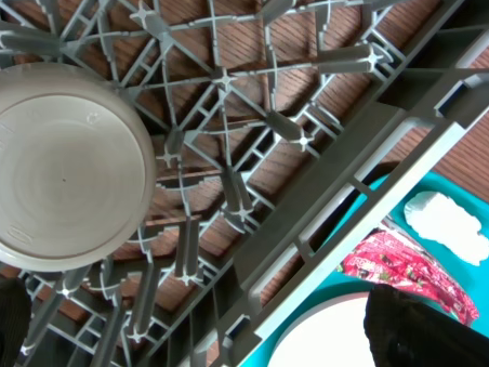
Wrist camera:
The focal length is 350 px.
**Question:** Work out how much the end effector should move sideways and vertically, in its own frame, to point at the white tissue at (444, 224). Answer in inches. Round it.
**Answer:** 8 to the right, 3 down

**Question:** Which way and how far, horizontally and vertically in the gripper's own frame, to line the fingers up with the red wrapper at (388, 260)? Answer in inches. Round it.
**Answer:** 6 to the right, 5 down

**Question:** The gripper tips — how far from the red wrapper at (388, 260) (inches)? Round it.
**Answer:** 10

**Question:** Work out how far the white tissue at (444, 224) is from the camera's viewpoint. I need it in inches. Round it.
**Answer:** 11

